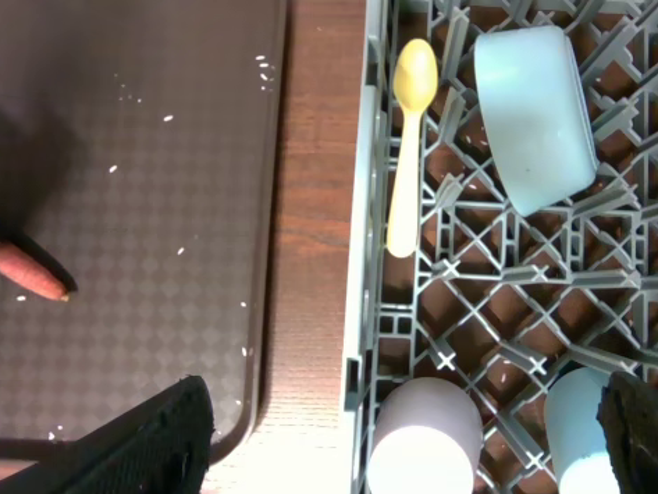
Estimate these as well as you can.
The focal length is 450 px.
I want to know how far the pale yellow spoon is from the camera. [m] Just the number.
0.331

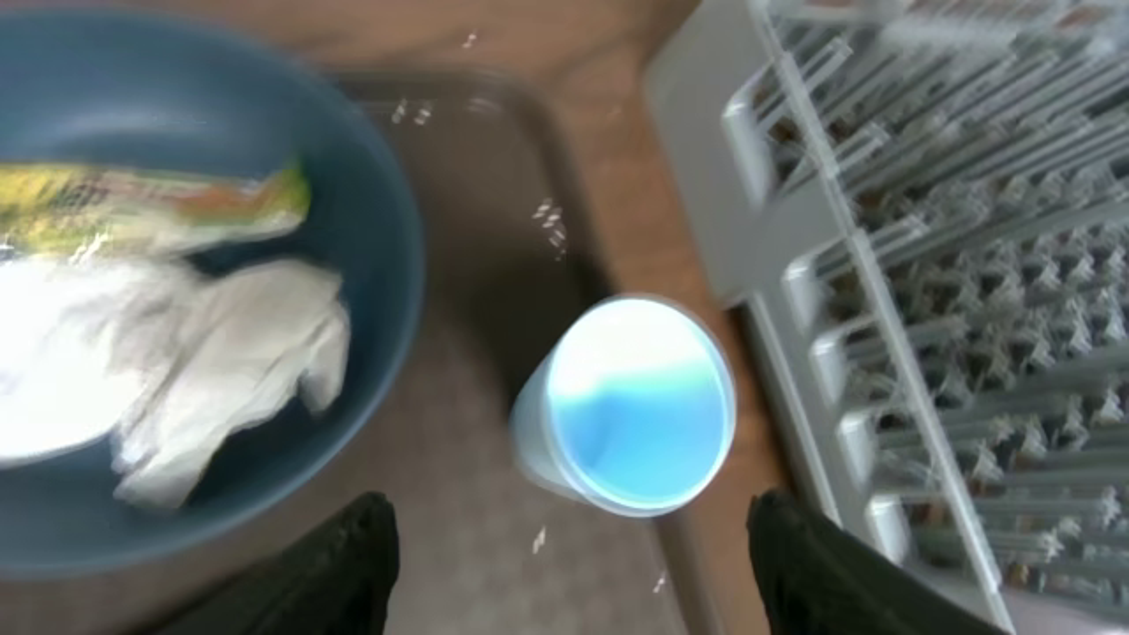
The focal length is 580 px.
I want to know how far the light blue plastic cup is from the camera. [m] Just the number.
0.248

